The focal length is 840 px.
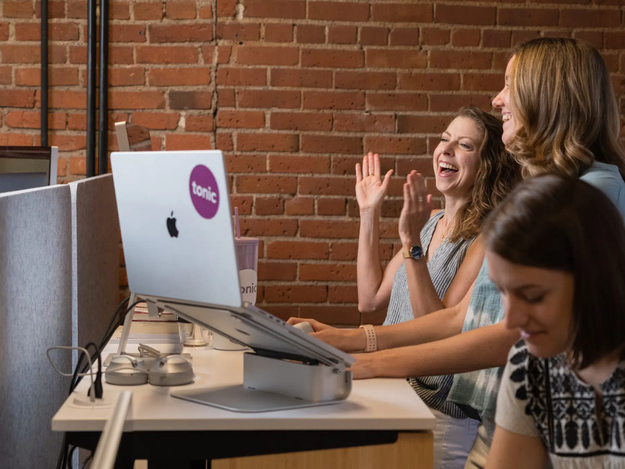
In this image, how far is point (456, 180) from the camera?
7.47ft

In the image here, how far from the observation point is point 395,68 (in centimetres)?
299

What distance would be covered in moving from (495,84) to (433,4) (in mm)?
358

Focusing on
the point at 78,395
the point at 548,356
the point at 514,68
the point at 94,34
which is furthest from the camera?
the point at 94,34

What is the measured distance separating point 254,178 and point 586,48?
1471 millimetres

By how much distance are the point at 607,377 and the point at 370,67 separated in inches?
78.4

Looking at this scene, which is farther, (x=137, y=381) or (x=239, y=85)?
(x=239, y=85)

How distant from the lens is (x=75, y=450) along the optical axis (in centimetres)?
222

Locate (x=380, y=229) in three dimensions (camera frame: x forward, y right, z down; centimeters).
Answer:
(301, 25, -2)

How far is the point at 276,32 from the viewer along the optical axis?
297 centimetres

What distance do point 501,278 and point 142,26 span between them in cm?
216

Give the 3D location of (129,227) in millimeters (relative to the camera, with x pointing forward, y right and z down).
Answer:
(1590, -347, -14)

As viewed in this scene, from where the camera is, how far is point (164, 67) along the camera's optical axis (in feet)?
9.75

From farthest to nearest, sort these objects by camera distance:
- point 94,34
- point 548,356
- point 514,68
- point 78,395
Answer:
point 94,34, point 514,68, point 78,395, point 548,356

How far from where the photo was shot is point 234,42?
117 inches

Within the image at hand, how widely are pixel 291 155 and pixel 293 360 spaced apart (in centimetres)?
157

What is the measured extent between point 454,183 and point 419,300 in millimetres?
374

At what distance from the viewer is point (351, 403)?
4.93ft

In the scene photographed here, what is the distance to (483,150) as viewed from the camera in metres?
2.27

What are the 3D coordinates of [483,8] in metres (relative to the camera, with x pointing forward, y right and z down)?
(2.98, 0.61, -0.81)

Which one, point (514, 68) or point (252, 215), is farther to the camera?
point (252, 215)

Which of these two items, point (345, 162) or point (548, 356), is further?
point (345, 162)

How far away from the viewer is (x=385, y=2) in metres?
2.97
